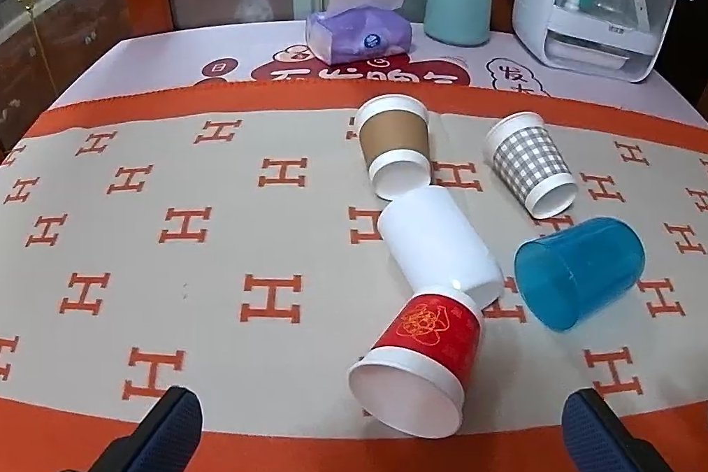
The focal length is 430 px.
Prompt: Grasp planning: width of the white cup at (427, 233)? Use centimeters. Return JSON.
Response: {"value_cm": 6.0}

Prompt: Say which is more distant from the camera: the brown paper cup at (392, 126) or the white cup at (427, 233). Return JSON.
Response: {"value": "brown paper cup"}

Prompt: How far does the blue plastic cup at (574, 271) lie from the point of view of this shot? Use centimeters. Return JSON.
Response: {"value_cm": 27.5}

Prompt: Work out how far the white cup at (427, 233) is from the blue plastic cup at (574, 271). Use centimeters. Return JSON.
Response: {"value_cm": 10.7}

